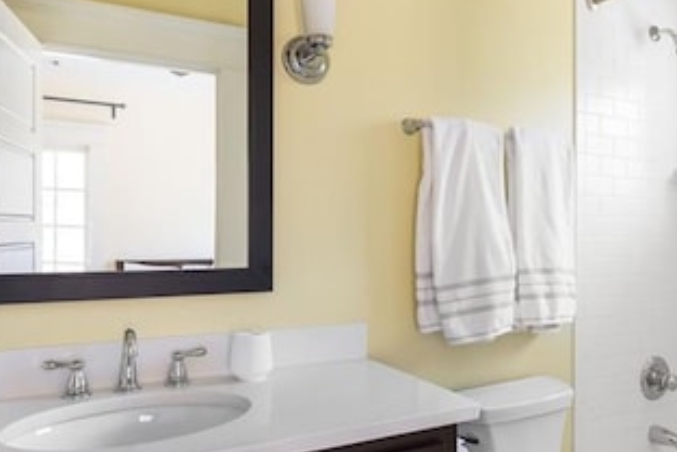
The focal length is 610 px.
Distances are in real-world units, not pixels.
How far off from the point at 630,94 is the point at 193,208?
165 cm

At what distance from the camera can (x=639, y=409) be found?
2.16m

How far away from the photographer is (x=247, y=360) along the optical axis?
151 centimetres

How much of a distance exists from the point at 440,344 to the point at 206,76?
3.27 ft

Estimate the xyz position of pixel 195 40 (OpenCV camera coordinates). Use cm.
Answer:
(-34, -46, 164)

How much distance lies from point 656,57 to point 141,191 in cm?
193

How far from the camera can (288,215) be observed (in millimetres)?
1693

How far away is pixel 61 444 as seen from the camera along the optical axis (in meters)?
1.31

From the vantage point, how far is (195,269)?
159 cm

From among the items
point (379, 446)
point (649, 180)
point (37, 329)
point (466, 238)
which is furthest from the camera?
point (649, 180)

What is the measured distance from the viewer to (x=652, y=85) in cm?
226

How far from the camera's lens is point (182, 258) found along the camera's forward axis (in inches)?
62.6

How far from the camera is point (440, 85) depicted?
1893 millimetres

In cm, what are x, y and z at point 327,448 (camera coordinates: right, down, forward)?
(-1, 40, 111)

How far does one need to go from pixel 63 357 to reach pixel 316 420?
0.63 meters

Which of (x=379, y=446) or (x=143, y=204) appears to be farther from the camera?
(x=143, y=204)

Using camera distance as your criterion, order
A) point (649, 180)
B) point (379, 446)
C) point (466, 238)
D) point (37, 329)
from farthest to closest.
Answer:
1. point (649, 180)
2. point (466, 238)
3. point (37, 329)
4. point (379, 446)

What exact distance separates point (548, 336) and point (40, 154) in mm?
1561

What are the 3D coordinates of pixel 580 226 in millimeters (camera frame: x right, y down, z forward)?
(870, -1, 2088)

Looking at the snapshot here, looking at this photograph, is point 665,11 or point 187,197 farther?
point 665,11

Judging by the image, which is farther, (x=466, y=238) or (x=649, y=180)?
(x=649, y=180)

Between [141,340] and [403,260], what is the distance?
0.73 metres

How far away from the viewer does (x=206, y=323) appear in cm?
160
